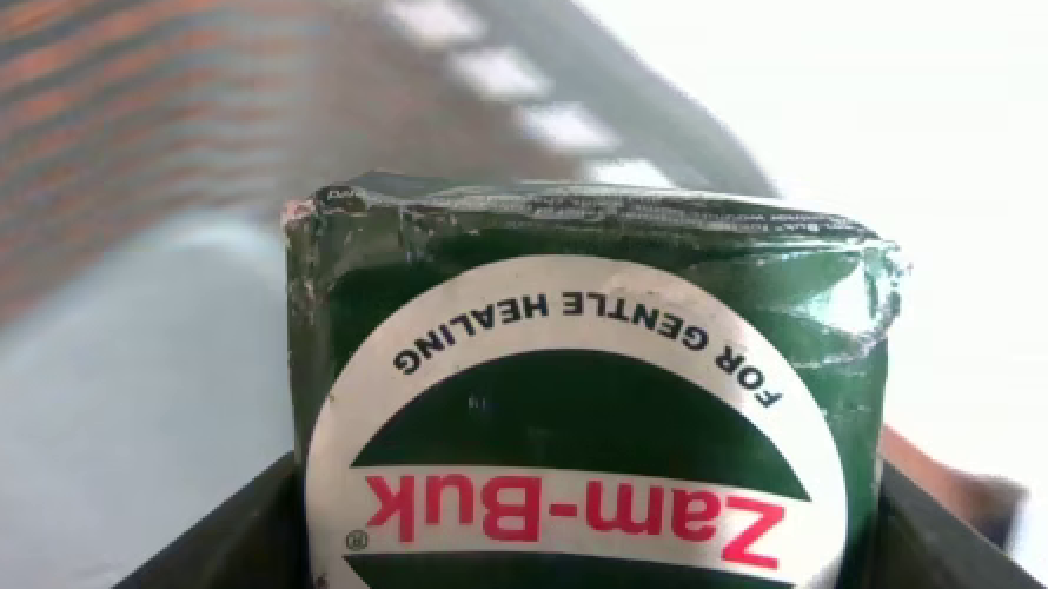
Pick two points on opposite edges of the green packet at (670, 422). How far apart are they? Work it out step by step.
Physical size ≈ 6.0 cm
Opposite edges: (295, 403), (878, 433)
Apparent size = √((878 − 295)² + (433 − 403)²) = 584 px
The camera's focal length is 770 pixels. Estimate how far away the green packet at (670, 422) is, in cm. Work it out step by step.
Depth = focal length × physical size ÷ apparent size = 770 × 6.0 ÷ 584 = 7.9 cm
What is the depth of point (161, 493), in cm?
37.0
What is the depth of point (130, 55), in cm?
32.4
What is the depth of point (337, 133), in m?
0.386
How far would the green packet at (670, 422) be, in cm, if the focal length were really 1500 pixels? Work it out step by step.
Depth = focal length × physical size ÷ apparent size = 1500 × 6.0 ÷ 584 = 15.4 cm
